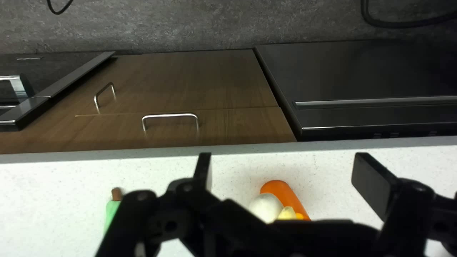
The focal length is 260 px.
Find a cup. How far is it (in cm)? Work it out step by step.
Position in the image: (282, 192)
Edges: (265, 182), (305, 210)
Apparent size = sqrt((305 - 265)^2 + (210 - 182)^2) = 49 px
Actual size: about 7.7 cm
Distance from the camera = focal length * actual size / apparent size = 260 * 7.7 / 49 = 40.9 cm
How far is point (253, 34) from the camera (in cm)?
111.6
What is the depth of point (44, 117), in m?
0.58
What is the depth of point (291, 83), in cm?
65.0
